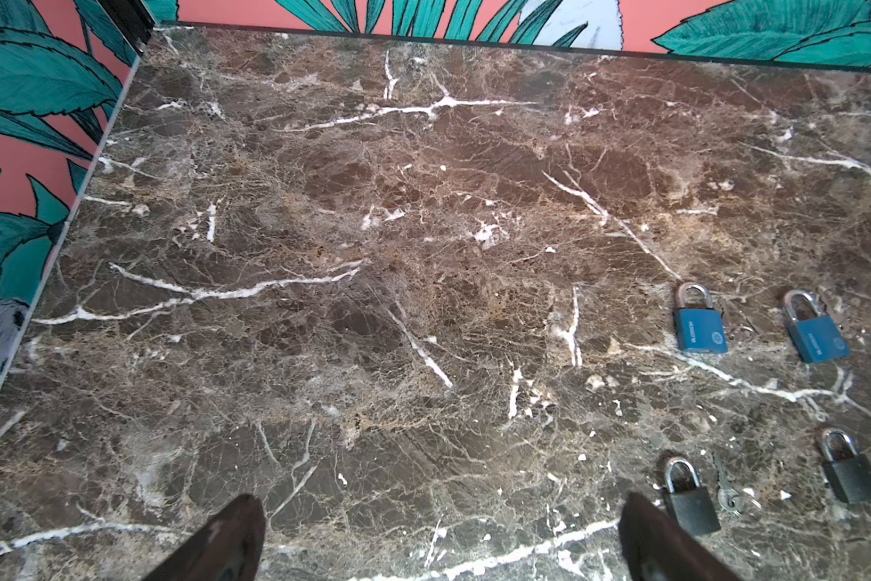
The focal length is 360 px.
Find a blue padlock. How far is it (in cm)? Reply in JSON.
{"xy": [821, 345], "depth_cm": 31.0}
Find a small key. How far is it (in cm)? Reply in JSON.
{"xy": [729, 498], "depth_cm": 28.1}
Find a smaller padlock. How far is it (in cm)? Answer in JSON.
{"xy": [850, 474], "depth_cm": 28.1}
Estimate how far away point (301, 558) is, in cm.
26.1
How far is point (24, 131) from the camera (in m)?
0.347
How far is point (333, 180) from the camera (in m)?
0.367
